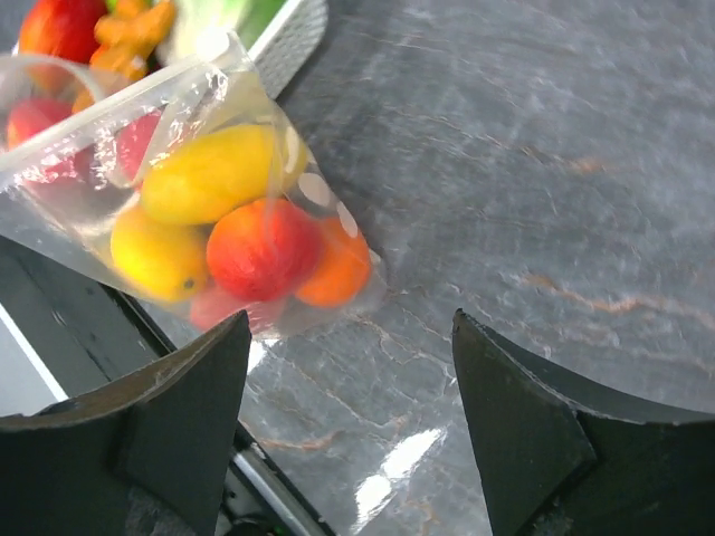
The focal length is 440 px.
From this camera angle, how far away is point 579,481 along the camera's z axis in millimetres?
67

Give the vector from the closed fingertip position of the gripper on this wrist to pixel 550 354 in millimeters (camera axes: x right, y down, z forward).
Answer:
(154, 46, 190)

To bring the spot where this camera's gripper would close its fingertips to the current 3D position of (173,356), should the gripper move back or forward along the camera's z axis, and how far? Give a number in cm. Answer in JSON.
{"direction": "back", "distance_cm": 4.1}

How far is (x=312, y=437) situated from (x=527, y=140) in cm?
31.7

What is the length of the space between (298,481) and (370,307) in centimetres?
16.9

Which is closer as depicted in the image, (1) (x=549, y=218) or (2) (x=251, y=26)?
(1) (x=549, y=218)

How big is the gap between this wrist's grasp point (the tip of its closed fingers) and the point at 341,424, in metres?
0.261

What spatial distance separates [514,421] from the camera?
9.3 cm

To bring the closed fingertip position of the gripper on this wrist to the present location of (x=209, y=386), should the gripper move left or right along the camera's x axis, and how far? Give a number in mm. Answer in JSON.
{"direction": "left", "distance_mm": 34}

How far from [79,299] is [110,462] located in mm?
501

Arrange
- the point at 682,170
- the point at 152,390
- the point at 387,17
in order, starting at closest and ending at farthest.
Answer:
1. the point at 152,390
2. the point at 682,170
3. the point at 387,17

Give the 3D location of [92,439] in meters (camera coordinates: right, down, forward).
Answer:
(-0.037, 0.024, 0.060)

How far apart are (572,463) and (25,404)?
23.78 inches

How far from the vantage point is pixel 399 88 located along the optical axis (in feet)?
1.315

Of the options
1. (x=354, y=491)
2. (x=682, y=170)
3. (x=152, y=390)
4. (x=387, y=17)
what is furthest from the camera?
(x=387, y=17)

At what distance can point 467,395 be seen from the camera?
131mm

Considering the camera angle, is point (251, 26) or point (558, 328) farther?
point (251, 26)

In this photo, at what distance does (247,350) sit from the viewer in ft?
0.481

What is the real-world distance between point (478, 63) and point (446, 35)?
4.2 cm

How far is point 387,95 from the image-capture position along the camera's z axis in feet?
1.325

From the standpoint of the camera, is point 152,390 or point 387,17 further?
point 387,17

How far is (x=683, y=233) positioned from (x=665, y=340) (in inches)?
3.15

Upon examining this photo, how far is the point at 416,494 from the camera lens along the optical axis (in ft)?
1.172

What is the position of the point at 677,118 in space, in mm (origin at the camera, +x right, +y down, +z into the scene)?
(247, -115, 331)

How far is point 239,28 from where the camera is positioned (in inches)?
14.72

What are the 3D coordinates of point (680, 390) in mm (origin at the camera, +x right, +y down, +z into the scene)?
(235, 87, 311)

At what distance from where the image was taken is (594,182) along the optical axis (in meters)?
0.343
